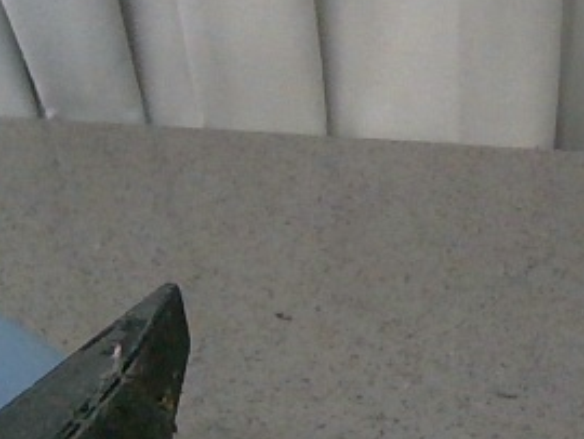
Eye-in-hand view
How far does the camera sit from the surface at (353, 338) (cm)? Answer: approx. 48.7 centimeters
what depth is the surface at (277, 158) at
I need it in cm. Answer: approx. 63.3 centimeters
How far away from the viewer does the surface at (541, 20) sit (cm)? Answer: approx. 56.1 centimeters
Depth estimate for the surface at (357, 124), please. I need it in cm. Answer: approx. 65.9 centimeters
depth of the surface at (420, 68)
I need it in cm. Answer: approx. 60.2 centimeters
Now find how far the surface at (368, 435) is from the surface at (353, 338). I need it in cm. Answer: approx. 6.6 centimeters
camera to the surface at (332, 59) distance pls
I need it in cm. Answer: approx. 63.5 centimeters
